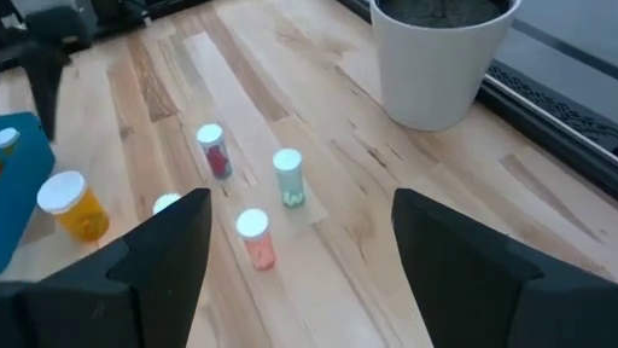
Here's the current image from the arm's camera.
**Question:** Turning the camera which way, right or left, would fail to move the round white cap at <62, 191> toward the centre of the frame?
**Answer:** right

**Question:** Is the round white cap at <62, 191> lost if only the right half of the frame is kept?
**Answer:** yes

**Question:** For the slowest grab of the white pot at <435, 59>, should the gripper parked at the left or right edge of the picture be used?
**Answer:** left

